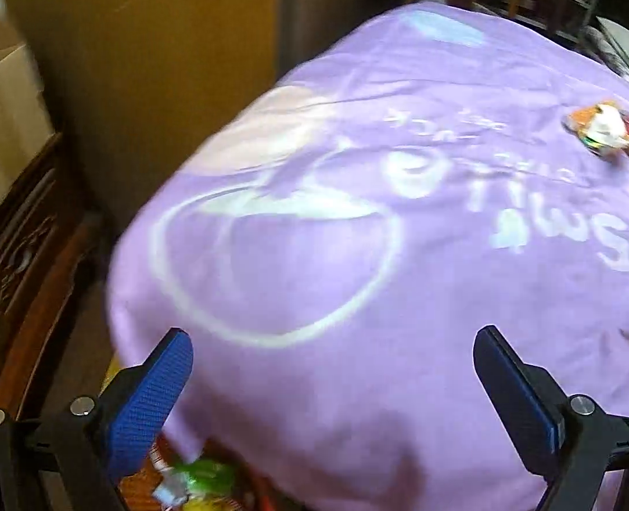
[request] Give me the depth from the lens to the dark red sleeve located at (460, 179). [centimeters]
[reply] I don't see the dark red sleeve anywhere in the frame.
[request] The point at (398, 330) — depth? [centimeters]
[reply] Looks like 19.7 centimeters.
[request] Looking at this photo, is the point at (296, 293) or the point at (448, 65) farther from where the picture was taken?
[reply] I think the point at (448, 65).
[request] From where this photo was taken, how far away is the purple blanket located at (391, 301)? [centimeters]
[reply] Somewhere near 20.6 centimeters.
